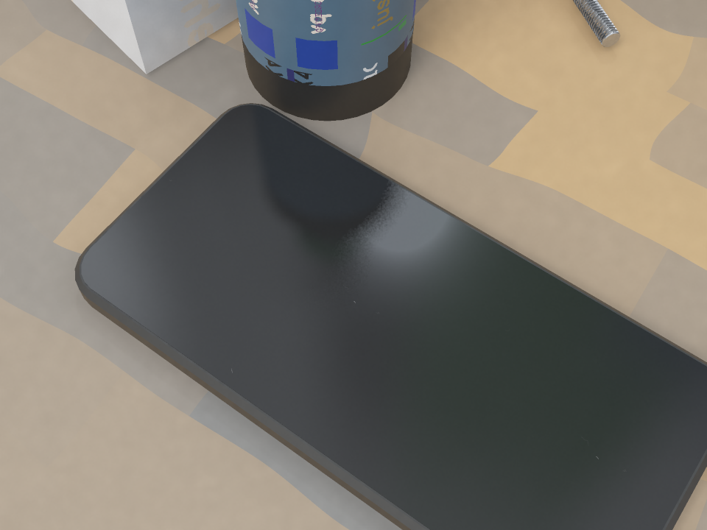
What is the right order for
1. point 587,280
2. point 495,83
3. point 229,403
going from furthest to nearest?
point 495,83 > point 587,280 > point 229,403

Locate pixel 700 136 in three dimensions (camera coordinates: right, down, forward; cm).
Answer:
(9.8, -3.6, 25.7)

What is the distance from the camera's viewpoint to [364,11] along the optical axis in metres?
0.225

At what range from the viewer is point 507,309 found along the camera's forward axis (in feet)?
0.722

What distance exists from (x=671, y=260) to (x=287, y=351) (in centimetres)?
10.3

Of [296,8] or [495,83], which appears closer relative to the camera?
[296,8]

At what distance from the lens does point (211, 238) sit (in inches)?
9.06

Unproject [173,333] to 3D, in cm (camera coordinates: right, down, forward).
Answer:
(-4.3, 1.6, 21.7)

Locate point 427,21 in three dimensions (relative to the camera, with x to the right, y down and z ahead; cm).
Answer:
(2.3, -7.4, 27.8)

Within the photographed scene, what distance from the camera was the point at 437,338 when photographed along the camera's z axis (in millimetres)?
216

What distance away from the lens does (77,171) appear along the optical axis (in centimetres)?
25.0

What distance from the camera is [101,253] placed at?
0.228m

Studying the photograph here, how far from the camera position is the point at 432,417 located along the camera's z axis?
0.207 metres

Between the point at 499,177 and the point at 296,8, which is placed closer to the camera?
the point at 296,8

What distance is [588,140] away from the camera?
256 millimetres

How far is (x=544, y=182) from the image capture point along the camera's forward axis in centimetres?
24.9

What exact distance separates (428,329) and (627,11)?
131mm

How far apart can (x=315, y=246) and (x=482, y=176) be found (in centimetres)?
5.3

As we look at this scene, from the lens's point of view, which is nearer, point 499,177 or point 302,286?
point 302,286

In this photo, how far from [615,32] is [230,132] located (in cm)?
11.6

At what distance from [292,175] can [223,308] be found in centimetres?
4.2

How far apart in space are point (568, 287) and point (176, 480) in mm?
104

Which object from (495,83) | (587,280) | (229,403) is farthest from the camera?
(495,83)
